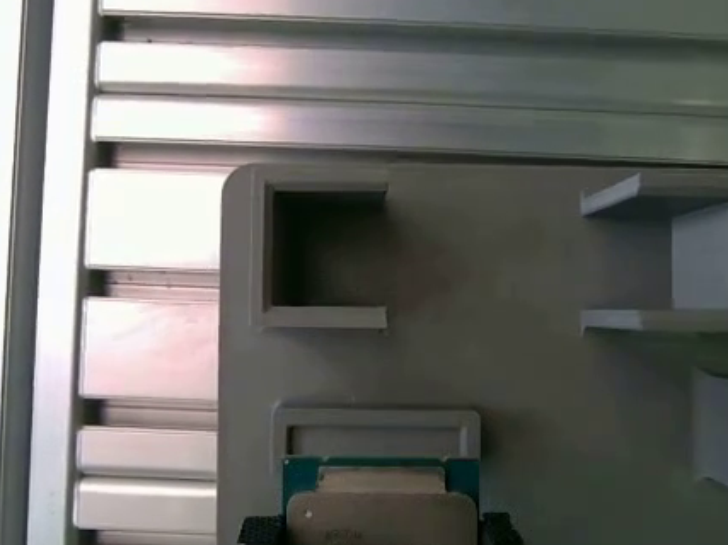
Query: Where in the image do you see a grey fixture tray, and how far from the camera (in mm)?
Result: <565, 426>, 202 millimetres
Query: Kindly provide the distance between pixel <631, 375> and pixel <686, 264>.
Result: 36 millimetres.
